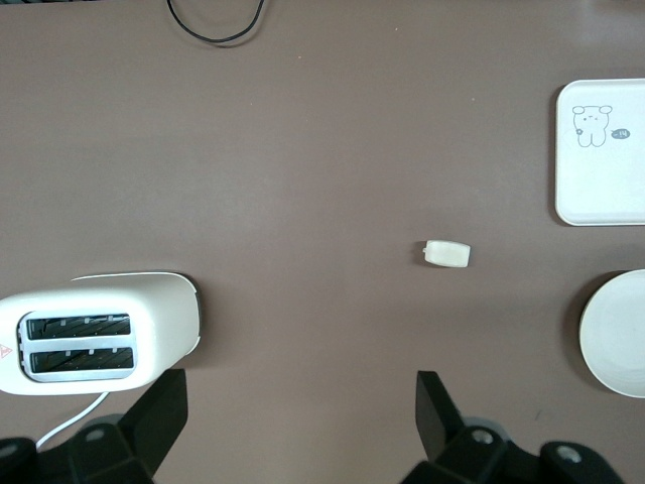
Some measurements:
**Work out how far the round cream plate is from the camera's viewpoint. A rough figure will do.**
Roughly 24 inches

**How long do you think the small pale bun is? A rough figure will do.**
Roughly 3 inches

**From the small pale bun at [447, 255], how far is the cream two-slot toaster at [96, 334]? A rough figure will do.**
Roughly 19 inches

